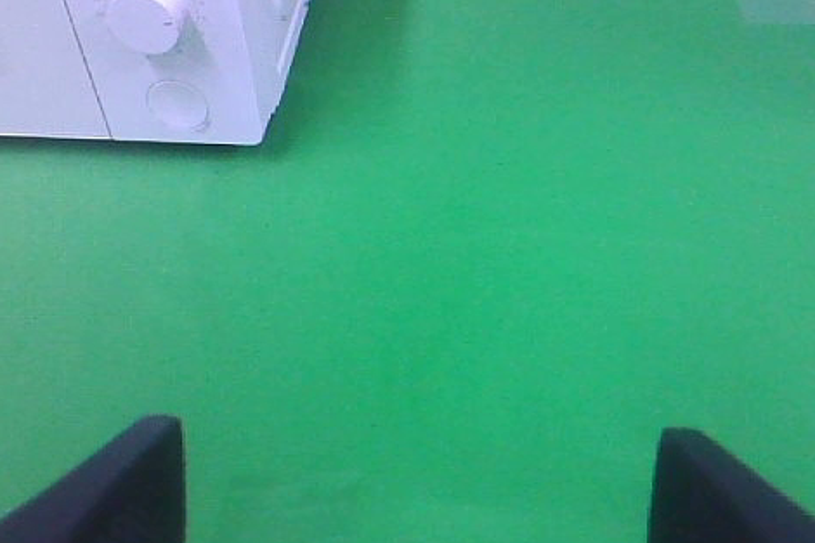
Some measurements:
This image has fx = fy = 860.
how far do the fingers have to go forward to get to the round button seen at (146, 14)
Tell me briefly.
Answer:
Around 355 mm to go.
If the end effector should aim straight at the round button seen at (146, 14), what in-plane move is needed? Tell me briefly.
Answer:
You'd go 134 mm to the left and 30 mm up.
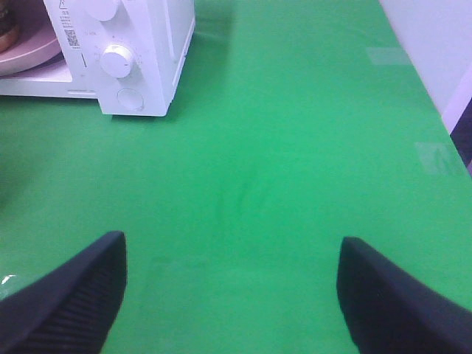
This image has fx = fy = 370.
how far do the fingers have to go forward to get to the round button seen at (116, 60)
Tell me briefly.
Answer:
Around 355 mm to go.
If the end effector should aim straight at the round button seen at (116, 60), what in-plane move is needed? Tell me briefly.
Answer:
You'd go 134 mm to the left and 30 mm up.
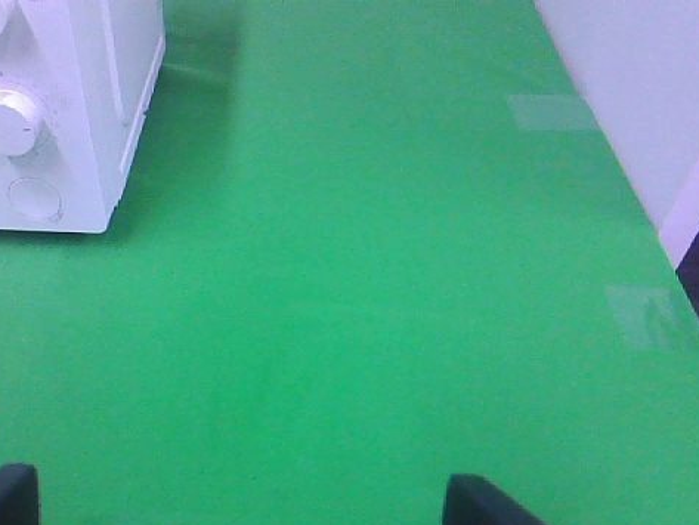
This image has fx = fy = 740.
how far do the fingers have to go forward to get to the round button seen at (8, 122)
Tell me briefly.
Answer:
Around 355 mm to go.
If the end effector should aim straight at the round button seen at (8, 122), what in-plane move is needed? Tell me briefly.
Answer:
You'd go 134 mm to the left and 30 mm up.
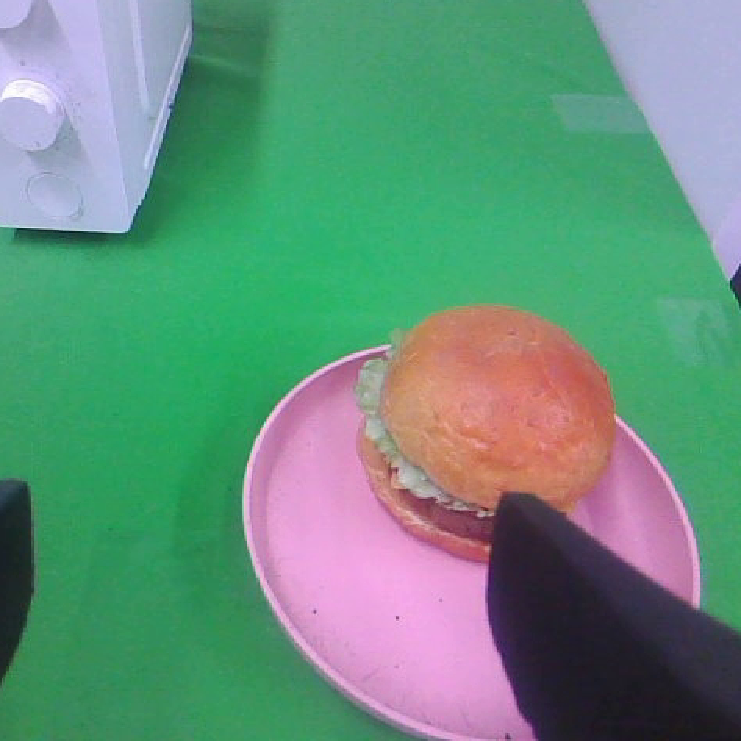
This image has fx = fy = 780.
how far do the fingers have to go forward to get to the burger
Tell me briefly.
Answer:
Around 202 mm to go.
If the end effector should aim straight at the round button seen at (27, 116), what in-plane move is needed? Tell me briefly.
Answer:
You'd go 128 mm to the left and 31 mm up.
